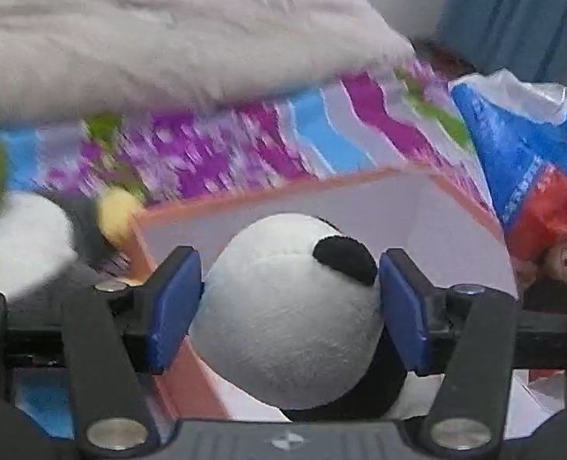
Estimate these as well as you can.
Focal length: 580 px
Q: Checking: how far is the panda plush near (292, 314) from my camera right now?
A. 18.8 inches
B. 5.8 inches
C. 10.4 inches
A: B
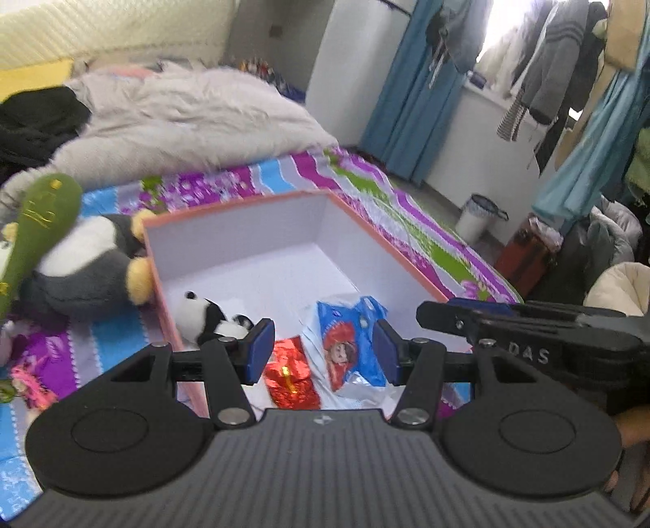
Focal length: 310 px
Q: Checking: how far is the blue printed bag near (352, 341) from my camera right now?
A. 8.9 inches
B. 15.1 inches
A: B
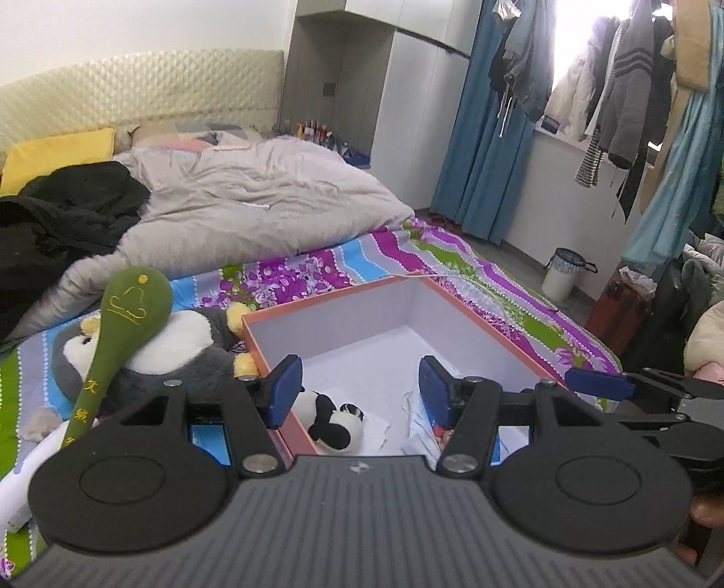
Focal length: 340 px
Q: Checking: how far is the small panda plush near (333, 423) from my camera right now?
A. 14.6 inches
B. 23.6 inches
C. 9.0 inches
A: A
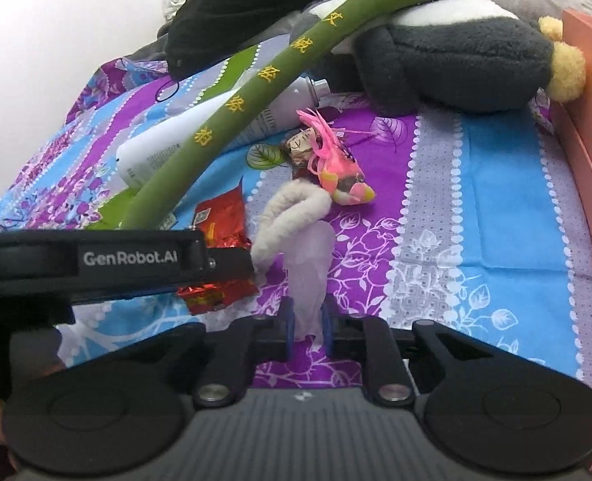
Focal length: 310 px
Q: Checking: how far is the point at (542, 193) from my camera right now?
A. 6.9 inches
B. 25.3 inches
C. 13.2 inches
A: A
